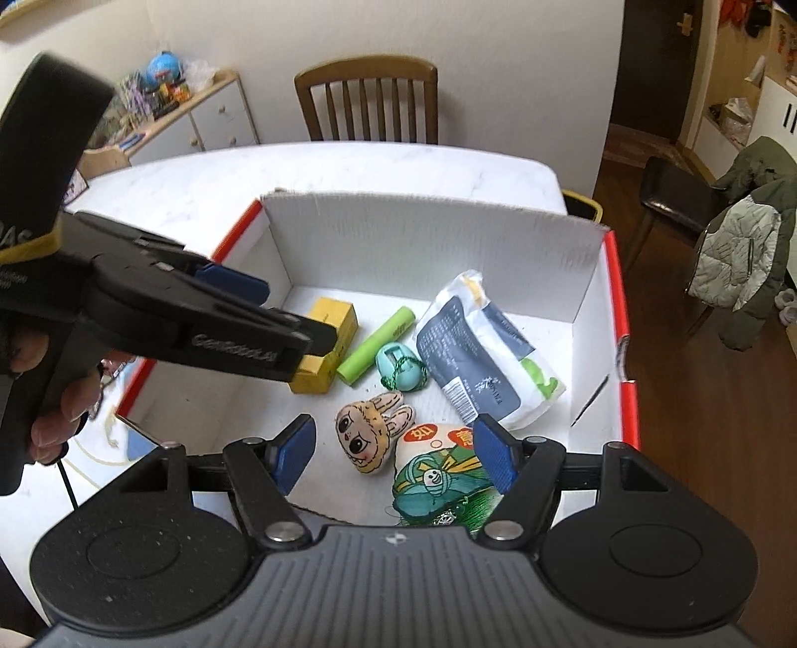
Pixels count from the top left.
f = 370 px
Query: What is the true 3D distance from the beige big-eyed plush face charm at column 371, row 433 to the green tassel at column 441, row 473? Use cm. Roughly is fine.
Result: 6 centimetres
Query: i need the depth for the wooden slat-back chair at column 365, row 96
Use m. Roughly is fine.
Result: 1.00 metres
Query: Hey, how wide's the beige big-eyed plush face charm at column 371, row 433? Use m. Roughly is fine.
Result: 0.05 metres
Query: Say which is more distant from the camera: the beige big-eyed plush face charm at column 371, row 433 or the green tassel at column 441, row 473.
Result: the beige big-eyed plush face charm
